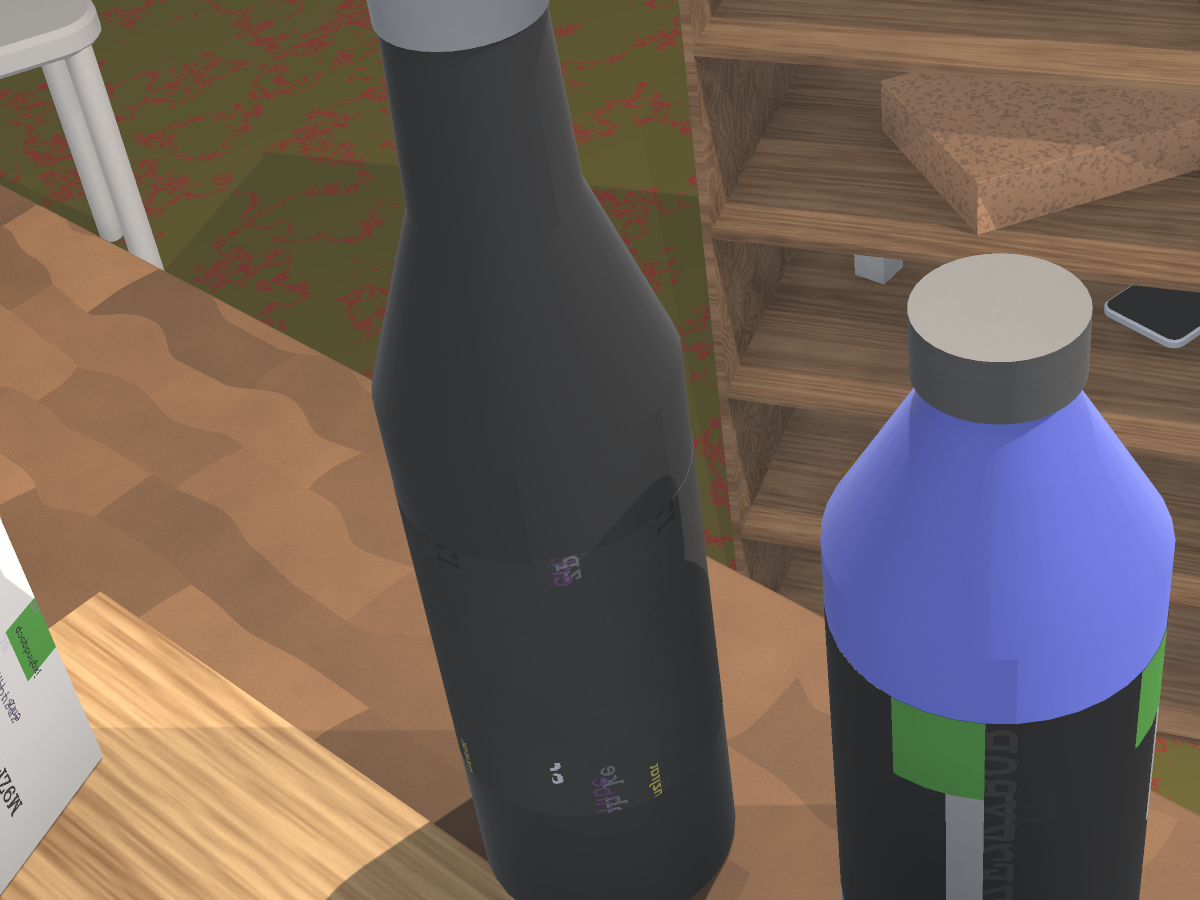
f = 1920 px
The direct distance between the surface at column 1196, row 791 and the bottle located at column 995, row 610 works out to 51 in.
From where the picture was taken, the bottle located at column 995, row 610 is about 13 in away.
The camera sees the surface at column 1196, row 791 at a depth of 61 in.
